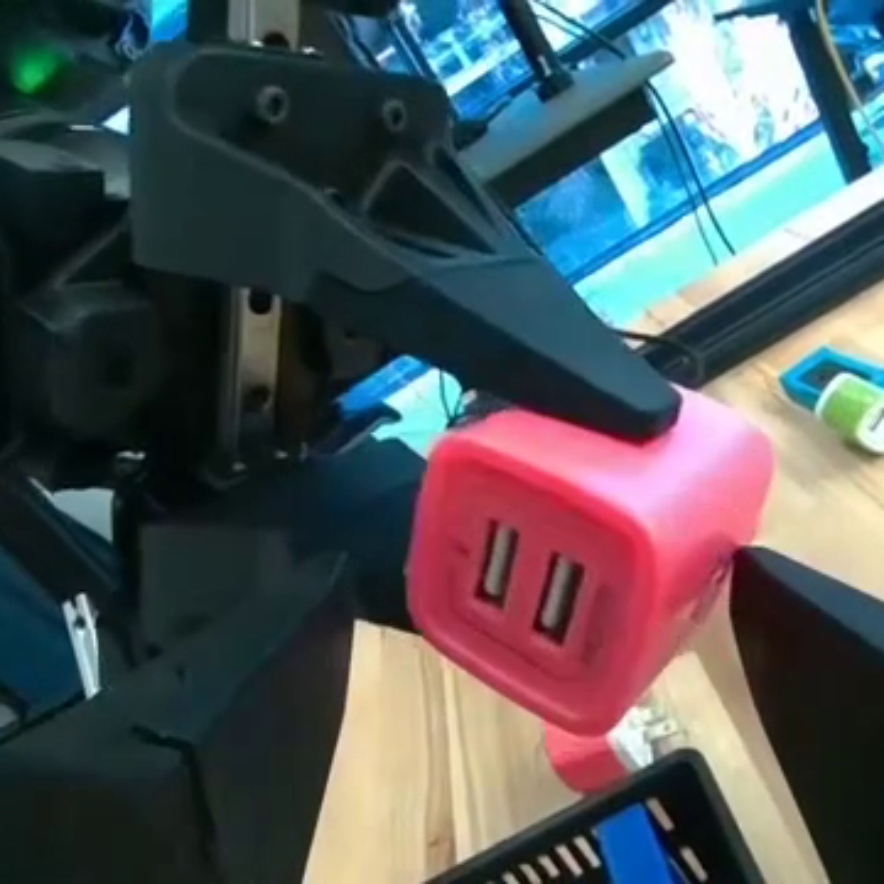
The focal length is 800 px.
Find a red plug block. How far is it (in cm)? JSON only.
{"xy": [583, 526], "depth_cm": 8.5}
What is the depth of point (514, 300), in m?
0.10
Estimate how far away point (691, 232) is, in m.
3.22
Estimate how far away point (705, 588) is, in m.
0.10
